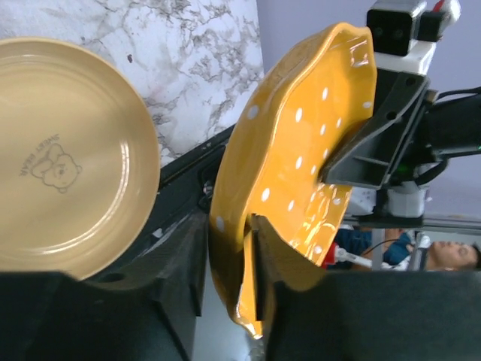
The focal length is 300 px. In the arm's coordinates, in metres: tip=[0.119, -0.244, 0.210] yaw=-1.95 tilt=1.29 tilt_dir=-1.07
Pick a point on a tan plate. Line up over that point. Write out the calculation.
Tan plate: at (79, 153)
Spot straight below the gripper: (13, 205)
Gap right in the image ≈ 0.054 m
Gap up in the image ≈ 0.043 m
Image right, in the arm's axes = (cos(yaw), sin(yaw)) = (cos(-1.95), sin(-1.95)) = (-0.370, -0.929)
Image up, in the arm's axes = (-sin(yaw), cos(yaw)) = (0.929, -0.370)
Move = gap right * image right + gap up * image up = 0.054 * (-0.370, -0.929) + 0.043 * (0.929, -0.370) = (0.020, -0.066) m
New position = tip + move = (0.119, -0.244) + (0.020, -0.066) = (0.139, -0.310) m
Distance to move = sqrt(0.020^2 + (-0.066)^2) = 0.069 m
Lined up before the move (within 0.02 m)? 0.069 >= 0.02, so no
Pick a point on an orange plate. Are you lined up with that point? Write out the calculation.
Orange plate: at (314, 98)
Spot straight below the gripper: (13, 205)
Gap right in the image ≈ 0.055 m
Gap up in the image ≈ 0.071 m
Image right, in the arm's axes = (cos(yaw), sin(yaw)) = (cos(-1.95), sin(-1.95)) = (-0.370, -0.929)
Image up, in the arm's axes = (-sin(yaw), cos(yaw)) = (0.929, -0.370)
Move = gap right * image right + gap up * image up = 0.055 * (-0.370, -0.929) + 0.071 * (0.929, -0.370) = (0.046, -0.077) m
New position = tip + move = (0.119, -0.244) + (0.046, -0.077) = (0.165, -0.321) m
Distance to move = sqrt(0.046^2 + (-0.077)^2) = 0.090 m
Lined up (within 0.02 m)? 0.090 >= 0.02, so no
